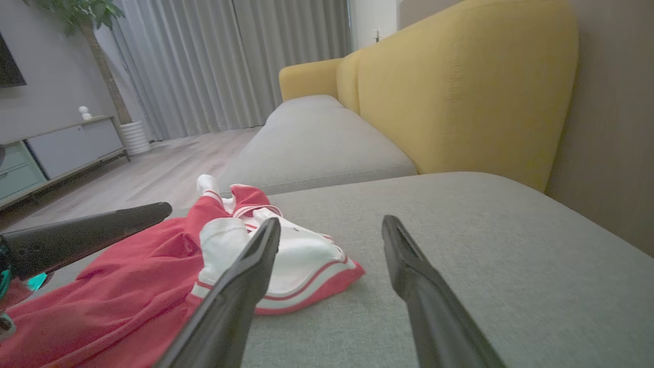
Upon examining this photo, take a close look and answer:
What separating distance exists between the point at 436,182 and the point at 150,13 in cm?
407.4

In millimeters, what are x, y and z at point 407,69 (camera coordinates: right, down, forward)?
(225, -378, 699)

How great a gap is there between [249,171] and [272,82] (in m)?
3.15

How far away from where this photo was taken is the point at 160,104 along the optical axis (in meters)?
3.35

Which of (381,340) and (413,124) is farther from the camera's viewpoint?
(413,124)

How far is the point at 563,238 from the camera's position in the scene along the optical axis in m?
0.27

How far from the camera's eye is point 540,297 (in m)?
0.21

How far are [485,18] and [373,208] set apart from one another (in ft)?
1.47

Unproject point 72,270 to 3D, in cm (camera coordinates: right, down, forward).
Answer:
(-32.6, 8.4, 30.8)

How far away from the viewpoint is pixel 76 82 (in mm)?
2400

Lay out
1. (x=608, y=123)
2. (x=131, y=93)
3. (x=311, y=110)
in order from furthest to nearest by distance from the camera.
(x=131, y=93), (x=311, y=110), (x=608, y=123)

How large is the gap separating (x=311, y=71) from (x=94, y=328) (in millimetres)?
2787

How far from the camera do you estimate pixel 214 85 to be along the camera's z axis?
130.70 inches

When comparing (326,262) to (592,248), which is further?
(592,248)

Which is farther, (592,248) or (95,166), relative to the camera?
(95,166)

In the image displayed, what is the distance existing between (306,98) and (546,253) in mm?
2374

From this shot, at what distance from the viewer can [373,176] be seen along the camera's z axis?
63.3cm

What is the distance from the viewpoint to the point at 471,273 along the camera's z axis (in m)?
0.24

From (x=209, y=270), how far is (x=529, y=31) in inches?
26.59

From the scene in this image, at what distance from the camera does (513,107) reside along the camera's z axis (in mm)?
522

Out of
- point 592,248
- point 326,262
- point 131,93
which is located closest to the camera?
point 326,262

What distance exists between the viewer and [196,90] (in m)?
3.32

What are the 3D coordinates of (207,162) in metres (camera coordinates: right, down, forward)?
(-1.047, -0.369, 2.191)
